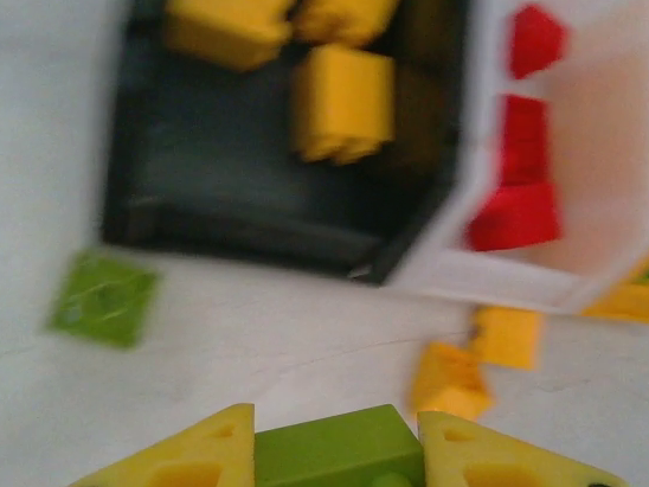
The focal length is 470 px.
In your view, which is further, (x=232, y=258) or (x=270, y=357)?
(x=270, y=357)

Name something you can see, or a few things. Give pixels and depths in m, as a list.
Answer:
- lime brick (339,479): 0.075 m
- black bin (121,153): 0.140 m

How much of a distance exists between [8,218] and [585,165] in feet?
0.908

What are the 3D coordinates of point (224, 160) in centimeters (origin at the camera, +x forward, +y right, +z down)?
(21.3, -4.5, -3.7)

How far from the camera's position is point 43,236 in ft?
0.603

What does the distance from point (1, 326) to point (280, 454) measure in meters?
0.149

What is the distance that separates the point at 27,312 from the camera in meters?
0.180

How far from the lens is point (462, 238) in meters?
0.261

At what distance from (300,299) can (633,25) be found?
8.80 inches

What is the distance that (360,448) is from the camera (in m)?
0.079

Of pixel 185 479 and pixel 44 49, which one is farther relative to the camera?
pixel 44 49

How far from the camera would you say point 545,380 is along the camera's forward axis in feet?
0.933

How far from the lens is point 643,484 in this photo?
31.5 cm

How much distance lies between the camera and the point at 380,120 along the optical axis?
20.9 centimetres

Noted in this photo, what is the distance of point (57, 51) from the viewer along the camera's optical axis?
191 millimetres

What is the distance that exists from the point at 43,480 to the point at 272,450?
0.490 ft

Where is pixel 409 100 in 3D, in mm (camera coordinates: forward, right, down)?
(200, 36, -61)

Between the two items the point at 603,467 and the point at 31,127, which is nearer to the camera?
the point at 31,127
